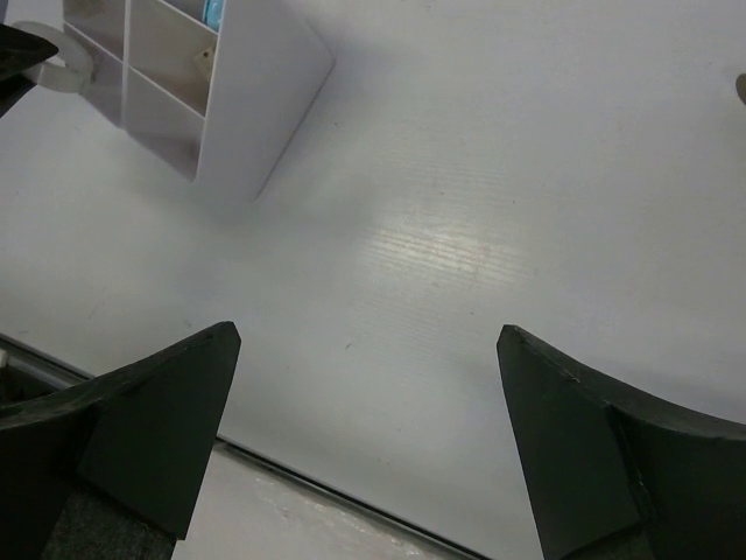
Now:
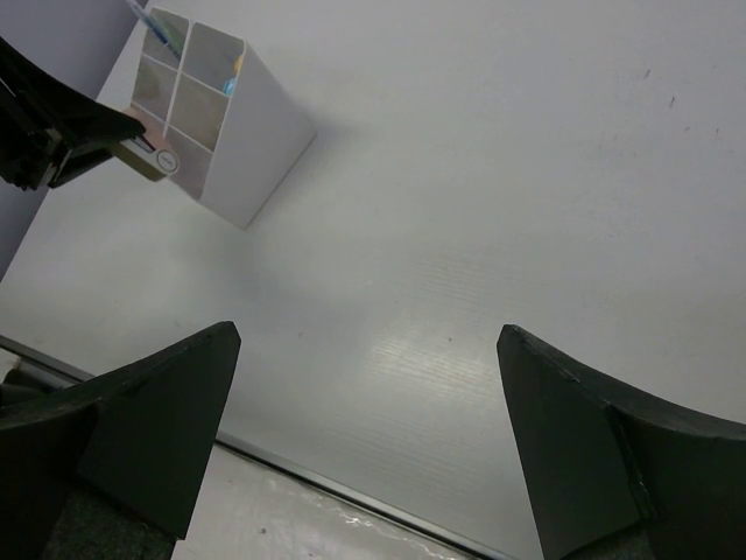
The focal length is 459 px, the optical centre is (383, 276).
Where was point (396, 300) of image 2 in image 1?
[470, 309]
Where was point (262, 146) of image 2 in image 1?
[268, 93]
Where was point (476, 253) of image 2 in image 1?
[578, 252]
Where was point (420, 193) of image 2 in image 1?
[493, 158]
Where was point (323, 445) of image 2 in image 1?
[389, 479]
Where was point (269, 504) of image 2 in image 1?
[333, 541]
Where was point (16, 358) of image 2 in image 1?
[3, 354]
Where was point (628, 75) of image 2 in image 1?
out of view
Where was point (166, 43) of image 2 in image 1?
out of view
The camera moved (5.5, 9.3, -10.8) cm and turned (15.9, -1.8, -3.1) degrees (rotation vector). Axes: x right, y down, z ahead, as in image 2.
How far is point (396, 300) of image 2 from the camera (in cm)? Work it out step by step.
Match in image 1: (470, 309)
Lens distortion: small
Corrected for the turn = (470, 309) rotated by (-15.9, 1.8, 3.1) degrees = (485, 449)
Disparity in y = 449 - 300 = 149 px
Pixels from centre = 449 - 276 = 173 px
Depth = (focal length · move down - pixels from centre · move ahead) / disparity = (459 · 9.3 - 173 · (-10.8)) / 149 = (4268.7 - (-1868.4)) / 149 = 6137.1 / 149 = 41.2 cm
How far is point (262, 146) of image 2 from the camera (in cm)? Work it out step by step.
Match in image 1: (268, 93)
Lens distortion: small
Corrected for the turn = (268, 93) rotated by (-15.9, 1.8, 3.1) degrees = (296, 225)
Disparity in y = 225 - 146 = 79 px
Pixels from centre = 225 - 276 = -51 px
Depth = (focal length · move down - pixels from centre · move ahead) / disparity = (459 · 9.3 - (-51) · (-10.8)) / 79 = (4268.7 - 550.8) / 79 = 3717.9 / 79 = 47.1 cm
